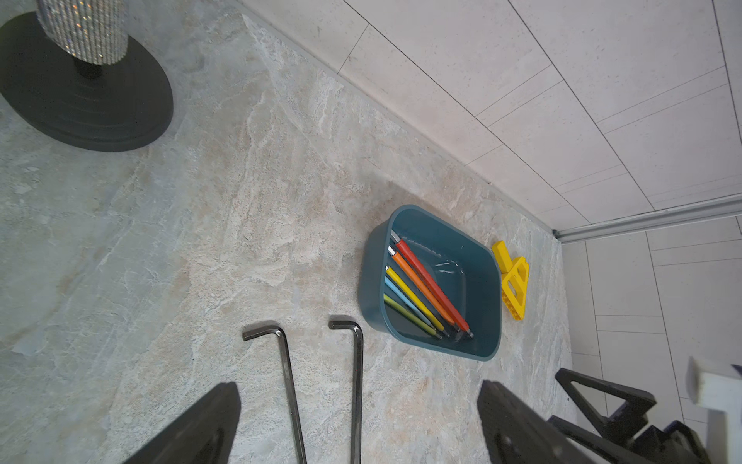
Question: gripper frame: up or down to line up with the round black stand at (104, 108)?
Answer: up

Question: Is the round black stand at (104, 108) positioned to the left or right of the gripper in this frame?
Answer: left

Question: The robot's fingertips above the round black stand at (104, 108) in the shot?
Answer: nope

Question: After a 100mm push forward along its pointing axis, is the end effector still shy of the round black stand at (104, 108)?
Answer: yep

